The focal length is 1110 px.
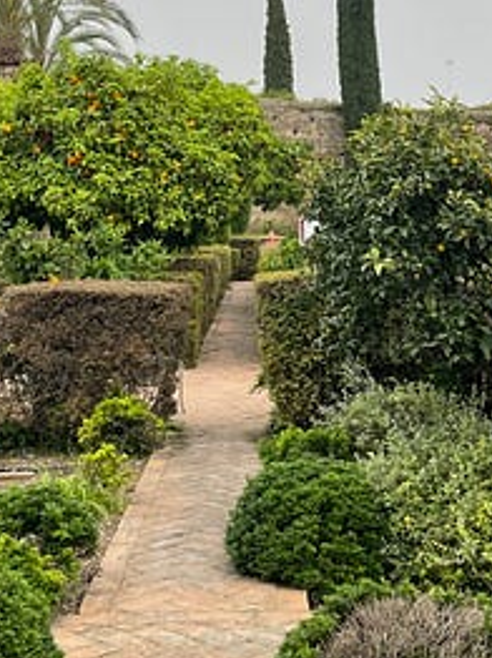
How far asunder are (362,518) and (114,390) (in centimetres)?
362

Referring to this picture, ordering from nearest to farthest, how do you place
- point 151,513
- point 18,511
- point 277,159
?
point 18,511, point 151,513, point 277,159

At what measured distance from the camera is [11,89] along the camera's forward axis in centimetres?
1435

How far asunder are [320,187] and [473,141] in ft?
4.17

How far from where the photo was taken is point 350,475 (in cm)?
525

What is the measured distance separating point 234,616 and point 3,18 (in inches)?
798

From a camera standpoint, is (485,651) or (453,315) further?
(453,315)

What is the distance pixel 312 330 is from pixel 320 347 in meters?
0.18

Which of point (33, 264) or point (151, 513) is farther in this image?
point (33, 264)

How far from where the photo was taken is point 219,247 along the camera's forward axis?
1944cm

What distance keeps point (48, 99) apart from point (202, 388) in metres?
4.34

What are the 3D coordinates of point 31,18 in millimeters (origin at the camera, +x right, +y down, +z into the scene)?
(-4569, -6540, 22891)

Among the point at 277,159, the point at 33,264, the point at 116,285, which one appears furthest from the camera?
the point at 277,159

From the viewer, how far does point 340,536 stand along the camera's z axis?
16.5 feet

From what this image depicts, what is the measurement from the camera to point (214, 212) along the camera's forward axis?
47.0 ft

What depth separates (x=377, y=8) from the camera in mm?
35928

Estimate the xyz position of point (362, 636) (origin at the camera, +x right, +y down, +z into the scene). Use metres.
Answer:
(0.36, 0.94, 3.66)

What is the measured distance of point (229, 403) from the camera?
11.1 meters

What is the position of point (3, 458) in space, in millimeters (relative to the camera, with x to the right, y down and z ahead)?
(-1802, 940, 8513)

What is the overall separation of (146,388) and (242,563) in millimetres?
3417

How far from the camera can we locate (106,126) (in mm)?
13512

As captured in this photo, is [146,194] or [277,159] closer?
[146,194]

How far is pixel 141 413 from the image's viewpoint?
816 centimetres
